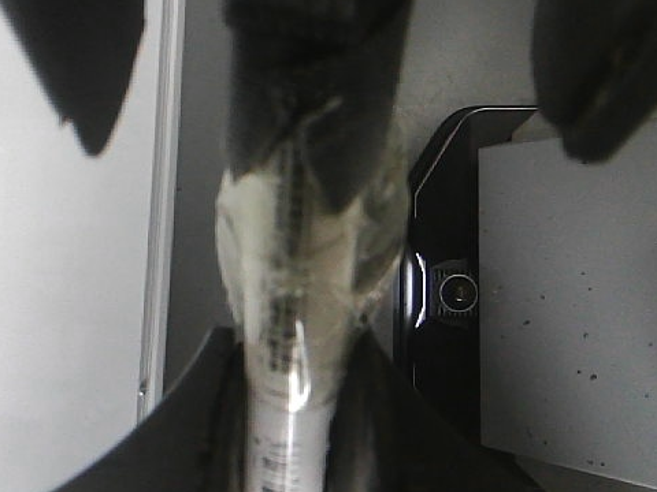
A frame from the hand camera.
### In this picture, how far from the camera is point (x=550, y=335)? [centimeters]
approx. 71.3cm

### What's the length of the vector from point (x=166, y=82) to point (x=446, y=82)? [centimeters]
approx. 79.3cm

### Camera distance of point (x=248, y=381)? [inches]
approx. 4.2in

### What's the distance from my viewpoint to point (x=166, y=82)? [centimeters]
approx. 39.3cm

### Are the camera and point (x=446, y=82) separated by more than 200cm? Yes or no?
no

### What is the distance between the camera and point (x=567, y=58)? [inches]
approx. 2.8in

